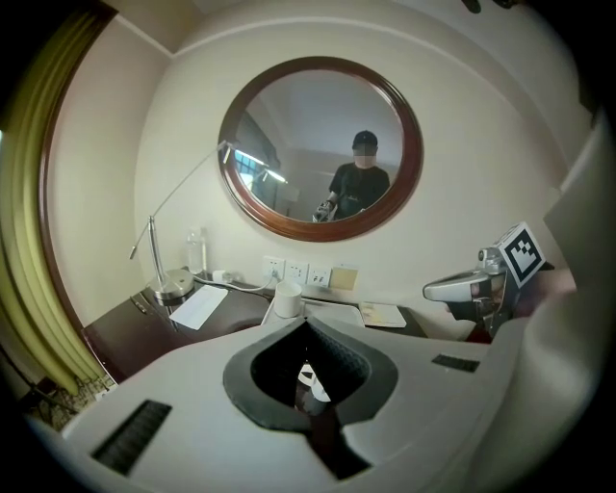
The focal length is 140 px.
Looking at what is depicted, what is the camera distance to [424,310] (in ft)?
1.873

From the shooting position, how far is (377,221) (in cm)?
48.9

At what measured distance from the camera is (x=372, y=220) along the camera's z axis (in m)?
0.490

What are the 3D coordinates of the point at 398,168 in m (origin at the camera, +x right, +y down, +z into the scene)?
(0.342, -0.278, 0.448)

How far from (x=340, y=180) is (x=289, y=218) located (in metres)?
0.228

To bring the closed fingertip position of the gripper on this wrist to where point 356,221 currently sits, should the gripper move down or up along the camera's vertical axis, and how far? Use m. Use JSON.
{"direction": "up", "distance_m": 0.129}

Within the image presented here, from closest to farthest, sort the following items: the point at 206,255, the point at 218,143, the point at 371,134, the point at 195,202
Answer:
the point at 371,134
the point at 218,143
the point at 195,202
the point at 206,255

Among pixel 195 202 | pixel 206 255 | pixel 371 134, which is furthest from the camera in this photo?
pixel 206 255

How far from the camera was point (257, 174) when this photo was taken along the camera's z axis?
505 mm

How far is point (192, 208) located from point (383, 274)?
0.906 meters

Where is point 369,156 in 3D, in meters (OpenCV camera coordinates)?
(0.225, -0.311, 0.453)

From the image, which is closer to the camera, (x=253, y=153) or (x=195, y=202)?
(x=253, y=153)

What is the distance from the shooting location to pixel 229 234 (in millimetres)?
584

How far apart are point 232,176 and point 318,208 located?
357 mm

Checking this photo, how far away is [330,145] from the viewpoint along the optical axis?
45.7 cm

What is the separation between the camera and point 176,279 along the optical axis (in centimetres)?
46.3

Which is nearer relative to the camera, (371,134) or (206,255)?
(371,134)

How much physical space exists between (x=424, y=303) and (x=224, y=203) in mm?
1034

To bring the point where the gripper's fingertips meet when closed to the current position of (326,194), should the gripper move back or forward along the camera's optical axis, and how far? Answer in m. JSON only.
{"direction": "forward", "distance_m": 0.388}

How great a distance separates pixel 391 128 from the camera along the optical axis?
1.366 ft

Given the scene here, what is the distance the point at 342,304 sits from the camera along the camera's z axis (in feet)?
1.739

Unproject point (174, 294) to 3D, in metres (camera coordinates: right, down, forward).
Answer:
(-0.486, 0.190, 0.411)

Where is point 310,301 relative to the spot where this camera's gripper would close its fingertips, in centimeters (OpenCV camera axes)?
(0.7, 16.9, 41.3)

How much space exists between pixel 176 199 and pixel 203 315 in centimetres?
58.9

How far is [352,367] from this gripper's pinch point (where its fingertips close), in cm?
5.7

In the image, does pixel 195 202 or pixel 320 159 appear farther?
pixel 195 202

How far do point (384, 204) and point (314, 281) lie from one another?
15.83 inches
